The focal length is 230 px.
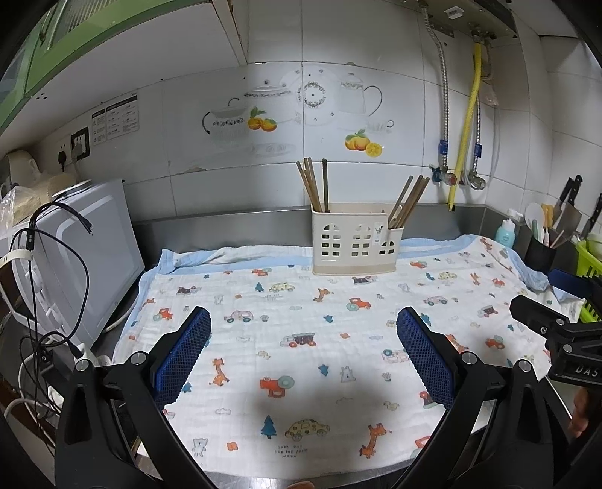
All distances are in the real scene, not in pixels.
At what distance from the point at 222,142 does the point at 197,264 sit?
0.299 metres

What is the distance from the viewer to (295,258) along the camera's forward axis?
1.807 ft

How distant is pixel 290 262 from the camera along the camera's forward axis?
54.0 centimetres

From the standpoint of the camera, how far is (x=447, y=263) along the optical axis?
517mm

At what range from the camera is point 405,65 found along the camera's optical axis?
1.401 ft

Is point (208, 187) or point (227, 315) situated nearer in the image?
point (227, 315)

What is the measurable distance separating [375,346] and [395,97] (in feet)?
1.845

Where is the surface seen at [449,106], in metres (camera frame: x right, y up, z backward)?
(0.417, 0.392, -0.479)

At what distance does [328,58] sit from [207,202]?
46.1 cm

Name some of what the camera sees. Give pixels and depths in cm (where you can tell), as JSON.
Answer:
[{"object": "cream plastic utensil holder", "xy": [356, 241], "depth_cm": 45.8}, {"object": "printed cloth", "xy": [301, 331], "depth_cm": 35.5}, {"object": "white microwave", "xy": [72, 256]}]

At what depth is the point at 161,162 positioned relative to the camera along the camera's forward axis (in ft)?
1.526

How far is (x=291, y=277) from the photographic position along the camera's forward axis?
491mm

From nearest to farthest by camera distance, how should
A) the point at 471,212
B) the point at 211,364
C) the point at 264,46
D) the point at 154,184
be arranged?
the point at 211,364 → the point at 264,46 → the point at 154,184 → the point at 471,212

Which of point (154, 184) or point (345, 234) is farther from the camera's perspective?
point (154, 184)

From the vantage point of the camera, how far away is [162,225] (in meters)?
0.508

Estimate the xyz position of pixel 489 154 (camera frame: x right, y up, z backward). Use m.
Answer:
(0.630, 0.303, -0.550)

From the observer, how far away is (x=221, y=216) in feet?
1.715

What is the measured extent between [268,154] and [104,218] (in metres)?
0.392
